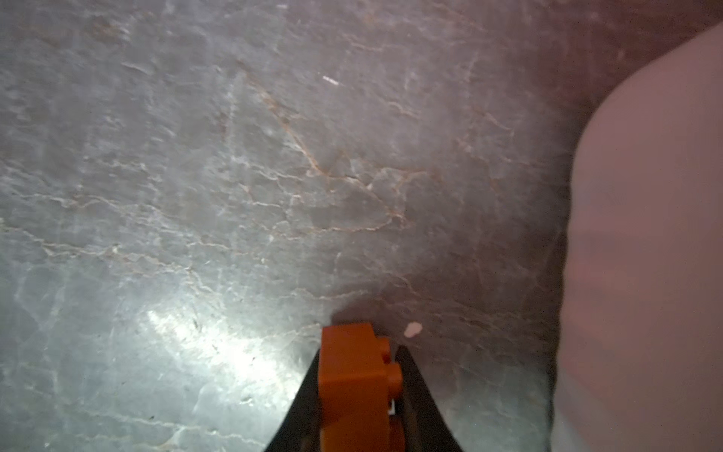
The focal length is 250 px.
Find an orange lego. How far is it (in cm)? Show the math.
Pixel: (360, 380)
Endpoints: (318, 389), (401, 386)
Span in pixels = sqrt((401 - 318)**2 + (389 - 386)**2) = 83 px
Physical span ~ 2.4 cm
Depth = focal length * physical span / span in pixels = 250 * 2.4 / 83 = 7.2 cm
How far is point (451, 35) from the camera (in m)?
0.098
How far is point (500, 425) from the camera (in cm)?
10.5
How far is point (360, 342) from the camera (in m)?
0.088
